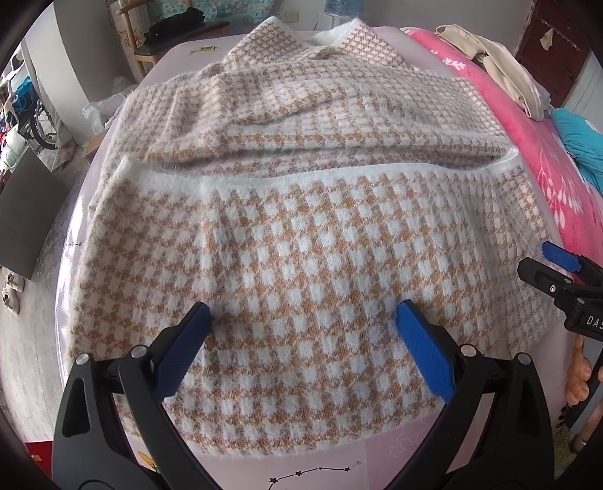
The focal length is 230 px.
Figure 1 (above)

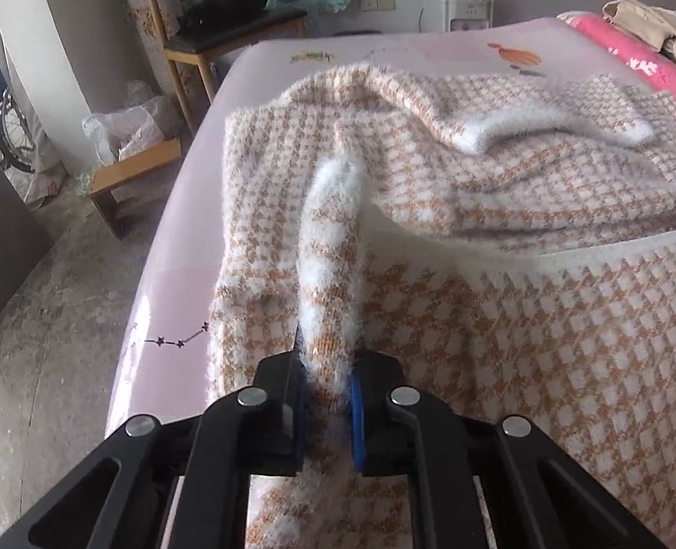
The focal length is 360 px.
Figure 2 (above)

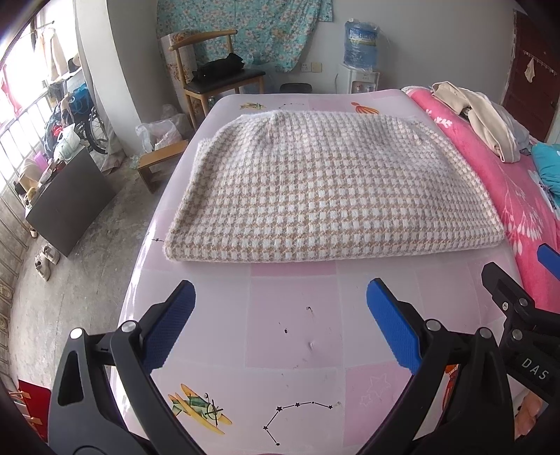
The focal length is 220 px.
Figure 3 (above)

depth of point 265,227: 0.226m.
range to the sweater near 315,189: 0.238m.
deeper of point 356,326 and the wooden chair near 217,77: The wooden chair near 217,77.
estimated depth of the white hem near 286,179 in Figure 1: 0.141m.
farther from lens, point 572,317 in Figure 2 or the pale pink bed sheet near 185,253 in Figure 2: The pale pink bed sheet near 185,253 in Figure 2.
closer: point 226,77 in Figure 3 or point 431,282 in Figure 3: Point 431,282 in Figure 3.
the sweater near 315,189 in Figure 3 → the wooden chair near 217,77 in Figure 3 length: 1.107m.
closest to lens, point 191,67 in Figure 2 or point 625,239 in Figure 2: Point 625,239 in Figure 2.
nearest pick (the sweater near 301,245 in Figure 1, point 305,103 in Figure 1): The sweater near 301,245 in Figure 1.
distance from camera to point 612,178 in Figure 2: 0.178m.
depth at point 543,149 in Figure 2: 0.198m.
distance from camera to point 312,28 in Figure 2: 1.387m.
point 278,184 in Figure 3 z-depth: 0.249m.
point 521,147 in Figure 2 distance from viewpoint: 0.204m.
